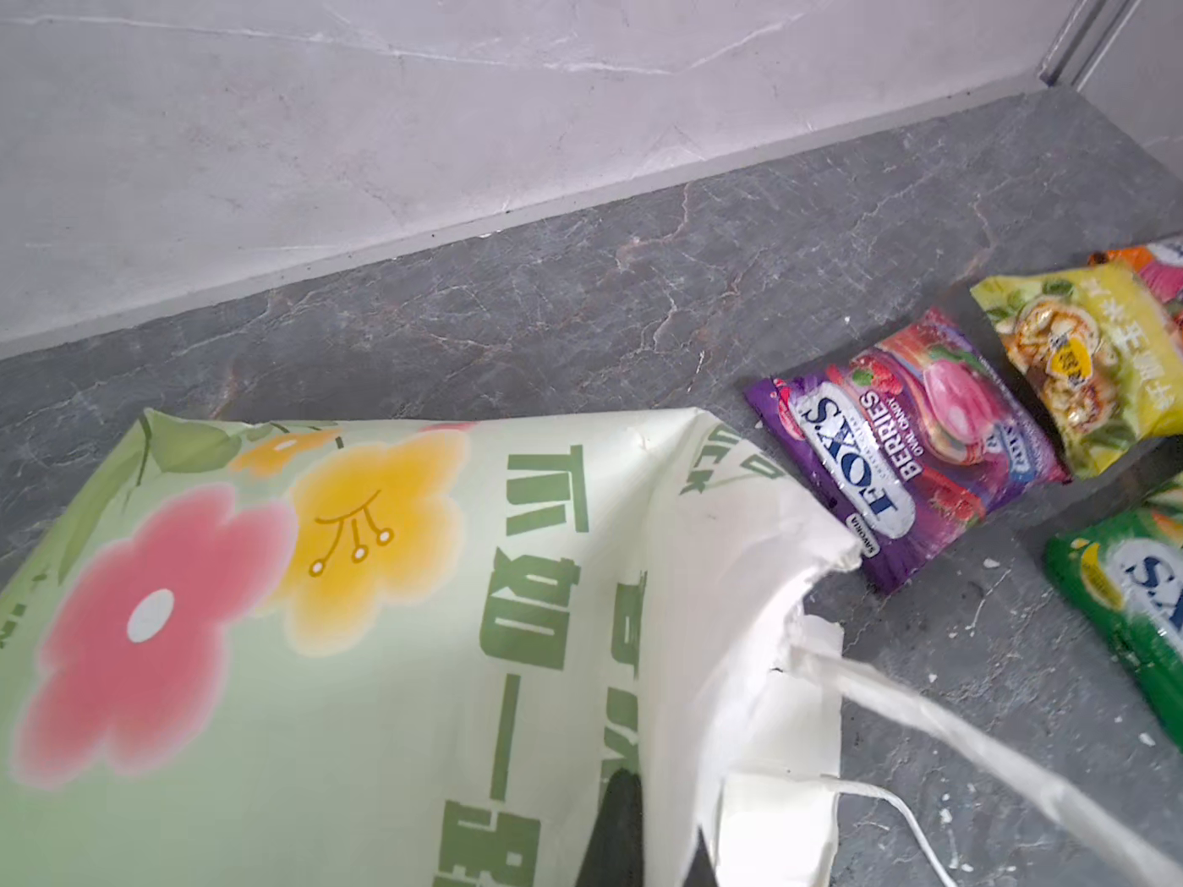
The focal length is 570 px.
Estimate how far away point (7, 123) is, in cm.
28.5
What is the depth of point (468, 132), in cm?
38.6
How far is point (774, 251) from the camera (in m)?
0.425
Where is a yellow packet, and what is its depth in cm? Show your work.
Pixel: (1096, 347)
Opposite edges: (1037, 391), (1168, 317)
Size in pixels = √((1168 − 1037)² + (391 − 317)²) = 150 px
Actual size ≈ 9.4 cm
Distance from the camera = focal length × actual size / size in pixels = 570 × 9.4 / 150 = 35.7 cm
